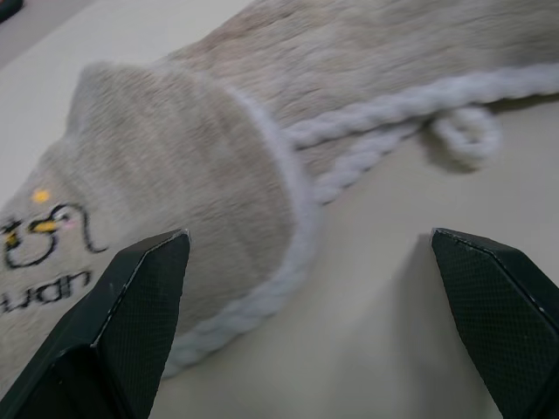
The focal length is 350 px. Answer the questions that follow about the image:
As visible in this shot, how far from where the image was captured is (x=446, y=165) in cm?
10.8

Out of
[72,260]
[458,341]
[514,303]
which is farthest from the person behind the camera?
[72,260]

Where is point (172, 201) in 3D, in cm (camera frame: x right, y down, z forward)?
(-3.7, -0.3, 11.9)

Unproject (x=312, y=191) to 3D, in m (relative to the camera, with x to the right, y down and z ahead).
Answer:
(0.011, -0.006, 0.112)

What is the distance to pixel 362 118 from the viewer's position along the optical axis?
119 millimetres

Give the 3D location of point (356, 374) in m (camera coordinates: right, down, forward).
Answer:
(0.020, 0.042, 0.088)

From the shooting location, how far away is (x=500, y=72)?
111mm

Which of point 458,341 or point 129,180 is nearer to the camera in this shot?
point 458,341

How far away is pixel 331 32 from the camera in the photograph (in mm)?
141

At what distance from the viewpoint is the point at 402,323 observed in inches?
3.61

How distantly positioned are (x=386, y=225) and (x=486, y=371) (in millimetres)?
45

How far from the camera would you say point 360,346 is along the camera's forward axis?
91mm

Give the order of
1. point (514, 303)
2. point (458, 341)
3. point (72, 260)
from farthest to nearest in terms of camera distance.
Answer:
point (72, 260) > point (458, 341) > point (514, 303)

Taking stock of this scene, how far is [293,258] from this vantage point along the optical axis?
4.10 inches

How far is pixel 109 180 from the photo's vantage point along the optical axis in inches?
5.22

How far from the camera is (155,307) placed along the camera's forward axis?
0.246 ft

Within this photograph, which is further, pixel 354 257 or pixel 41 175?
pixel 41 175

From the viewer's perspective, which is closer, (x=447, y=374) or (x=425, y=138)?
(x=447, y=374)

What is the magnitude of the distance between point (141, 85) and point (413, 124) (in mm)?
100

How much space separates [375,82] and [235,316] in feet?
0.31

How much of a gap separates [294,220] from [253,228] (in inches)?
0.52

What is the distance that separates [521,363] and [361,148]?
0.246 ft

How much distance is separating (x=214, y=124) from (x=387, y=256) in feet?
0.24
